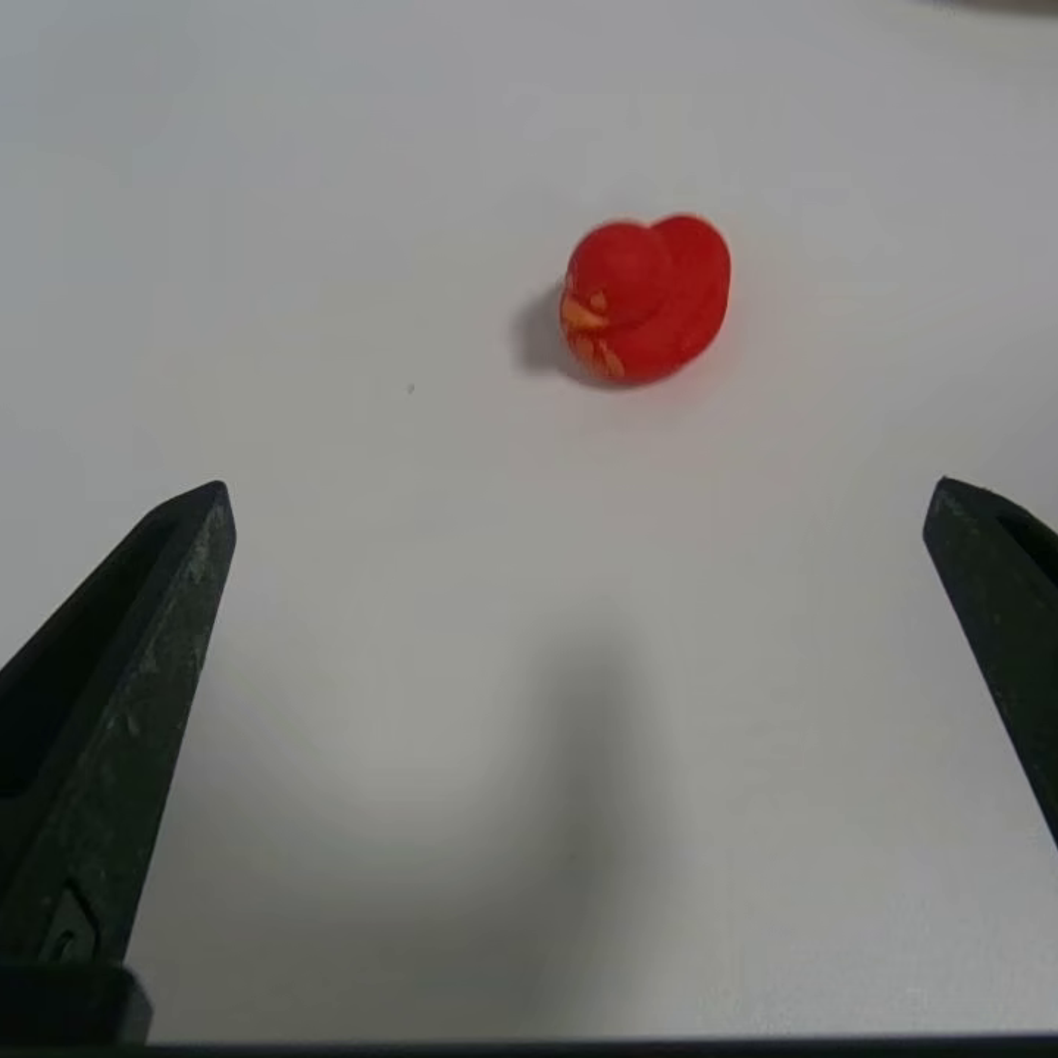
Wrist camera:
the red rubber duck, width
(in centimetres)
Answer: Roughly 4.5 cm.
Estimate how far from the lens the red rubber duck is. (in centimetres)
Answer: 23.5 cm from the camera.
